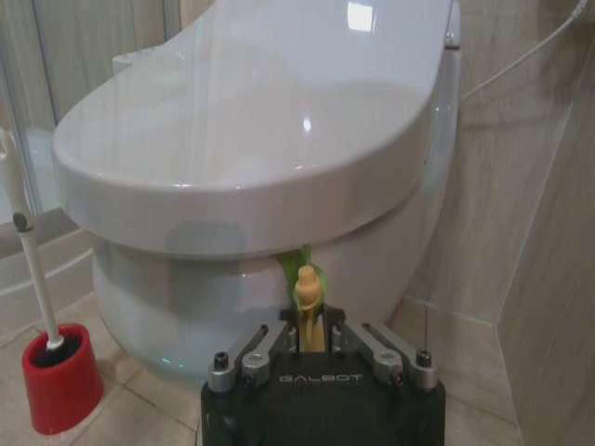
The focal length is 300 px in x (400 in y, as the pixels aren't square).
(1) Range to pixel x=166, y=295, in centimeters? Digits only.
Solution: 19.7
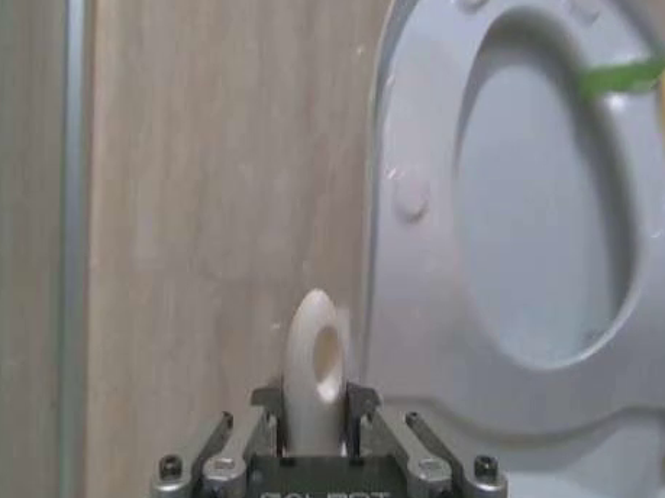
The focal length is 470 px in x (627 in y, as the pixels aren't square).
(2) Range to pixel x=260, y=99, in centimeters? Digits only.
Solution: 74.8
